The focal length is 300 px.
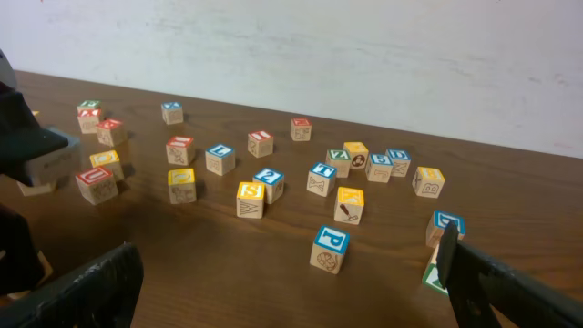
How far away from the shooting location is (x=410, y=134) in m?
0.58

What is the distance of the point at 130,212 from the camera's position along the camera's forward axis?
34.0 cm

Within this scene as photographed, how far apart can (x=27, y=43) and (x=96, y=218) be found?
24.41 inches

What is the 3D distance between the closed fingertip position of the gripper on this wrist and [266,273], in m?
0.21

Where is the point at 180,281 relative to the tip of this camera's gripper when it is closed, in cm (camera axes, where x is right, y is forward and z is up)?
(-10.0, 17.8, -7.5)

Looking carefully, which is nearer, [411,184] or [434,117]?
[411,184]

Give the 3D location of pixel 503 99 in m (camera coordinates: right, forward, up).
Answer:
(0.390, 0.533, 0.115)

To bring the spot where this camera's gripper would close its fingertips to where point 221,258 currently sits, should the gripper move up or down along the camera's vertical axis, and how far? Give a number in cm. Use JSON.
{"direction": "down", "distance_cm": 6.2}

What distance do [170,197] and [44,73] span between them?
2.056 feet

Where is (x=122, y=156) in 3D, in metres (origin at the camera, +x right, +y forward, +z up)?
(-0.247, 0.437, 0.010)

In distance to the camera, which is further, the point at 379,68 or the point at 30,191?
the point at 379,68

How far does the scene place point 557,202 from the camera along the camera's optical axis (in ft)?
1.41

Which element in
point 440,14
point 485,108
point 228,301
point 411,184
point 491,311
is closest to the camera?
point 491,311

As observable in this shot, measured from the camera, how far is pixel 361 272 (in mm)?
298

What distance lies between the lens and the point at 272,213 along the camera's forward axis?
0.36 metres

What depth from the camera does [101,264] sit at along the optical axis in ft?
0.25

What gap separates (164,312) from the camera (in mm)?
246

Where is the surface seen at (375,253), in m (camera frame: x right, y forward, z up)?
(0.094, 0.320, -0.099)

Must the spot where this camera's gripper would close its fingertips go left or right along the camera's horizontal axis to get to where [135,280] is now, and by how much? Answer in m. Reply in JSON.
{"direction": "left", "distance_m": 0.046}

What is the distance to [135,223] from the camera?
0.33m

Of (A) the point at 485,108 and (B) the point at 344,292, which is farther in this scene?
(A) the point at 485,108

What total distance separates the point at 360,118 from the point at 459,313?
544 mm

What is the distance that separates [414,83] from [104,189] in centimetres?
52.7

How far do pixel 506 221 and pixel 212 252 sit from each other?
37.5cm

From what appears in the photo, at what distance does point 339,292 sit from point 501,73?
48.7 centimetres

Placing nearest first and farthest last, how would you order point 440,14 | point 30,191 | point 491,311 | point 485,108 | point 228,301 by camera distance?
point 491,311, point 228,301, point 30,191, point 440,14, point 485,108

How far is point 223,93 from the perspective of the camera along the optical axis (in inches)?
25.09
